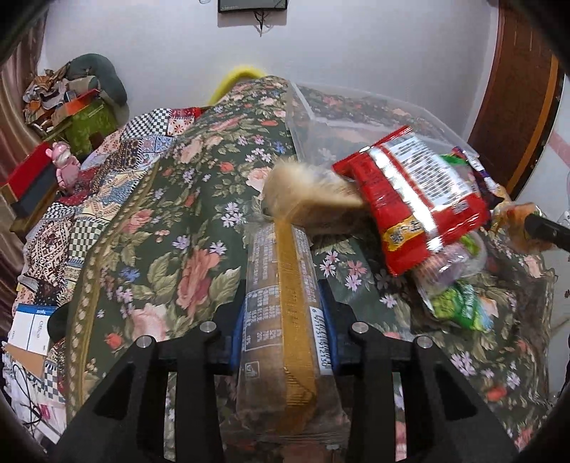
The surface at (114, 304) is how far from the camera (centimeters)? About 16.7cm from the camera.
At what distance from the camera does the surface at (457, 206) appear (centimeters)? Depth: 11.8cm.
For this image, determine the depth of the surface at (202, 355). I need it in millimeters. The camera is 60mm from the surface at (202, 355).
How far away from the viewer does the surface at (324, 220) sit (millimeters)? That's 156mm.
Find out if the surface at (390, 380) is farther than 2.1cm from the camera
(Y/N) Y
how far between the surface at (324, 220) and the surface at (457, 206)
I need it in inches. Roughly 4.0in in a straight line.
